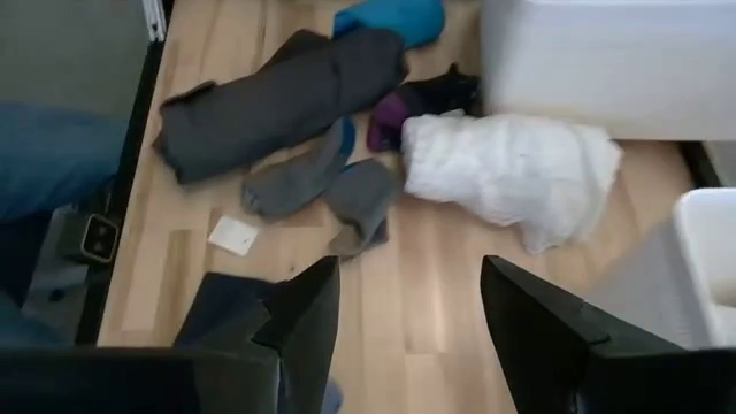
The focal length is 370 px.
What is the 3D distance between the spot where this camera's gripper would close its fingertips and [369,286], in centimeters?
31.5

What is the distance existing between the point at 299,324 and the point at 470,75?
489 mm

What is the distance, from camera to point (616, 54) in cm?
33.7

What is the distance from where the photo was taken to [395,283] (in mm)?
420

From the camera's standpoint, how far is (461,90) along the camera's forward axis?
0.481 metres

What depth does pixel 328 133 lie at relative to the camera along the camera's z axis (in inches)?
18.22

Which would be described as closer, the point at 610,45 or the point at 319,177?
the point at 610,45

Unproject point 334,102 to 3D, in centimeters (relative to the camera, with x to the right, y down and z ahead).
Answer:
(-4.9, -12.9, 45.4)

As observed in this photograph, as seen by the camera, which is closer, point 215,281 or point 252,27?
point 215,281

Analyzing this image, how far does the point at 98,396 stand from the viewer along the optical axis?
36 millimetres

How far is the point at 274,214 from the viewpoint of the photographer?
41.9 centimetres

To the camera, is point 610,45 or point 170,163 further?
point 170,163

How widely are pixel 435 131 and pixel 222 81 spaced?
31.2cm

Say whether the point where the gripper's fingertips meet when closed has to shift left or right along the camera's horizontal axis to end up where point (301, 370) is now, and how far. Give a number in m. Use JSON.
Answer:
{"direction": "left", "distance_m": 0.024}

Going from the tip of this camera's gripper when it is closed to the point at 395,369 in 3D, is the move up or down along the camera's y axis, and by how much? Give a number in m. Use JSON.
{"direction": "down", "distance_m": 0.147}

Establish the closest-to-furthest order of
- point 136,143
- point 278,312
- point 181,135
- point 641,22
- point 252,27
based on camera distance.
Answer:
point 278,312 → point 641,22 → point 181,135 → point 136,143 → point 252,27

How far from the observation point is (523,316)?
0.081m

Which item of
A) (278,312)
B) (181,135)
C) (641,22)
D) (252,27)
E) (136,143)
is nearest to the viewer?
(278,312)

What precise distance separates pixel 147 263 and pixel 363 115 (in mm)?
316

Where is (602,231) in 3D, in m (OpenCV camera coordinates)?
(0.279, 0.027, 0.456)

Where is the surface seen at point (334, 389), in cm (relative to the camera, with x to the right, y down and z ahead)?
(-4.0, 17.8, 36.9)

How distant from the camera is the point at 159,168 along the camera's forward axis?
45.9 cm

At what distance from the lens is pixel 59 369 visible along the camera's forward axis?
35mm

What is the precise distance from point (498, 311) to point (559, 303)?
0.068 feet

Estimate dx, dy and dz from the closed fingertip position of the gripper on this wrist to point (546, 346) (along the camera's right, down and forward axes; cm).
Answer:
(2.3, 0.8, -3.6)

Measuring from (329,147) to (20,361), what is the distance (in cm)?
42.9

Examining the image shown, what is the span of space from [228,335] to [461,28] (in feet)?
2.033
